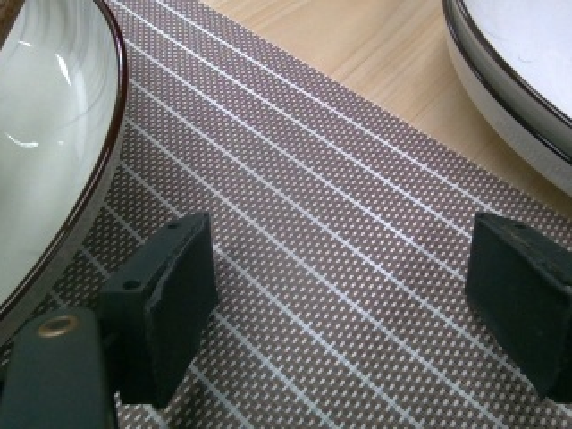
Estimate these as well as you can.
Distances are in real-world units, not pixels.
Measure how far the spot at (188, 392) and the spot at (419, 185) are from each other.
about 8.8 cm
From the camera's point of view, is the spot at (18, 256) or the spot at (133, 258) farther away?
the spot at (18, 256)
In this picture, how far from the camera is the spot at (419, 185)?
about 12.1 cm
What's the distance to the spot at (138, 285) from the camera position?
about 6.5 cm
